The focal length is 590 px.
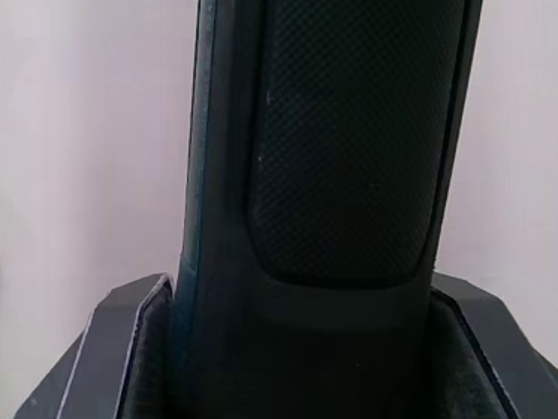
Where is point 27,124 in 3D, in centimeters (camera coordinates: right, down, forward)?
(-5.9, -2.0, 13.5)

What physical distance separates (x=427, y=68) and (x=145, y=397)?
5.1 centimetres

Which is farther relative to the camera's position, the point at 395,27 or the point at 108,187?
the point at 108,187

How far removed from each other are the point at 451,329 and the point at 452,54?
34 millimetres

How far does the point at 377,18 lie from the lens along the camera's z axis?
66mm

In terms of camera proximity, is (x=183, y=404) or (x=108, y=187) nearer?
(x=183, y=404)

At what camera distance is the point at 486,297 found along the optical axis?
0.267 ft

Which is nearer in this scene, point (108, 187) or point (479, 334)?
point (479, 334)

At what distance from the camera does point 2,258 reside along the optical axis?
0.14 metres

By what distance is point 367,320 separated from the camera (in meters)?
0.07

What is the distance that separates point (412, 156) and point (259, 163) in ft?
0.06

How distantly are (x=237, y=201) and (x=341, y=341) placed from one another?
0.02 meters

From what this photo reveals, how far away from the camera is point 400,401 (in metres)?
0.08

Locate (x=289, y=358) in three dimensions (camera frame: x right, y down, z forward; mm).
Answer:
(1, 18, 71)

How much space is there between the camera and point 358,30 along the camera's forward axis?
0.215 feet

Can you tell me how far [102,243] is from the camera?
0.13 metres

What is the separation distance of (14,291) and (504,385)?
0.371 ft

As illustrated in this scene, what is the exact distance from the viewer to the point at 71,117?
5.25 inches

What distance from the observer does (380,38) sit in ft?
0.22

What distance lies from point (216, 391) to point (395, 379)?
24 mm

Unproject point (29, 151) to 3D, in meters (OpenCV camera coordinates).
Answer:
(-0.059, -0.014, 0.135)
